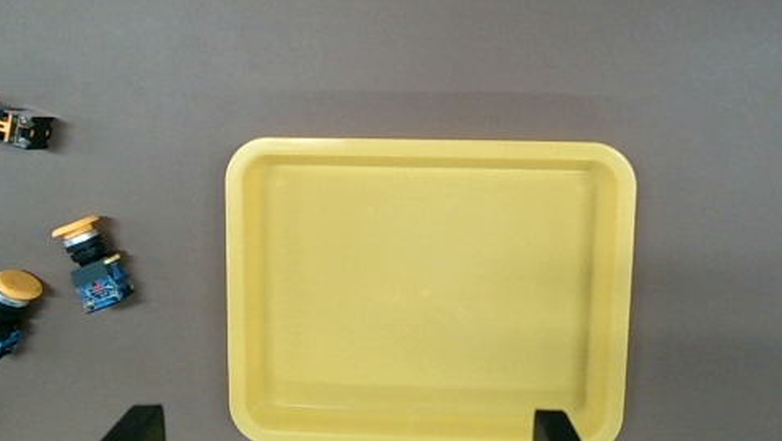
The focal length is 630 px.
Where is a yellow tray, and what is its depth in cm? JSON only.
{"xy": [431, 290], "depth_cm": 54.6}
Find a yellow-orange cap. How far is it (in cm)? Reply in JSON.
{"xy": [15, 283], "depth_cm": 54.2}
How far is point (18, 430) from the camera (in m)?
0.582
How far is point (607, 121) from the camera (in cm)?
52.2
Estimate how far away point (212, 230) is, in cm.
55.1
